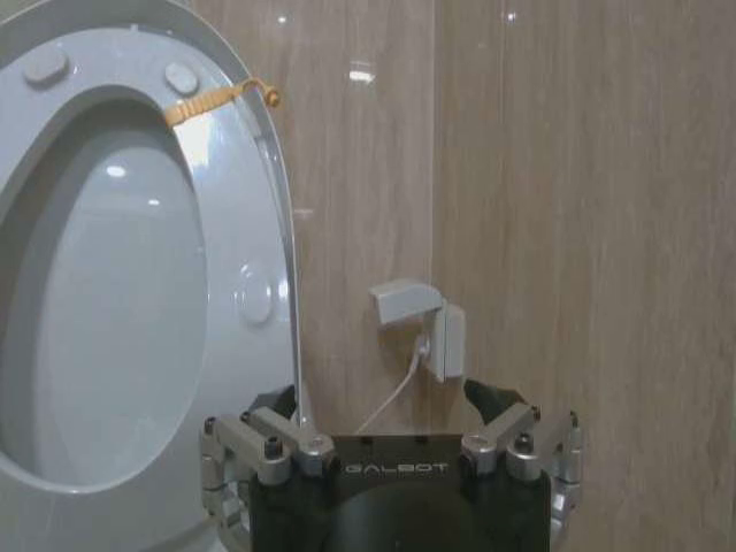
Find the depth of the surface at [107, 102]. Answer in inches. around 16.2 inches
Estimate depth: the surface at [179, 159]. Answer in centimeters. around 42.0 centimeters
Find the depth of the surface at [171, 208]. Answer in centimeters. around 42.7 centimeters
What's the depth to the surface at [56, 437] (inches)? around 14.7 inches
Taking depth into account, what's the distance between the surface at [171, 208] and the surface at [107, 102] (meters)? around 0.107 meters
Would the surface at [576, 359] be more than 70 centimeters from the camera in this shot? nope
